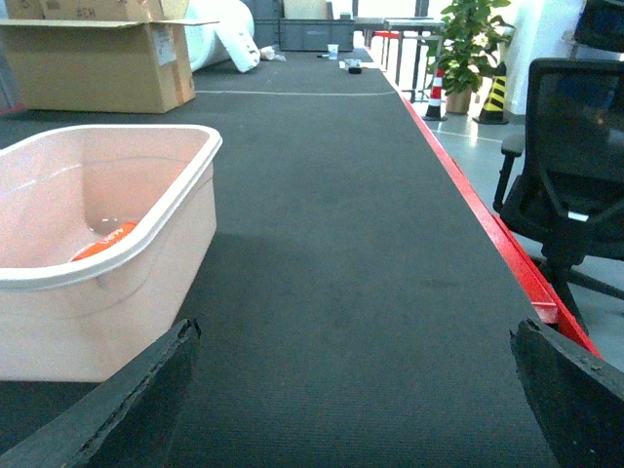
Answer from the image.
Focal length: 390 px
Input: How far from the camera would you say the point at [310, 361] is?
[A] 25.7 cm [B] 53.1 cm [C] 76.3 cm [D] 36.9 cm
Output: D
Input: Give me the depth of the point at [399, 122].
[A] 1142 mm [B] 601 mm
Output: A
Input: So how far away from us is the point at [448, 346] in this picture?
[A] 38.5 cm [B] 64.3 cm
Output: A
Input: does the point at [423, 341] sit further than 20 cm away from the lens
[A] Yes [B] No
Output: A
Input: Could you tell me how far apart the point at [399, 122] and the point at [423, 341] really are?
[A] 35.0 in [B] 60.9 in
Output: A
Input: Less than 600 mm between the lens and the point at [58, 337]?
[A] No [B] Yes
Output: B
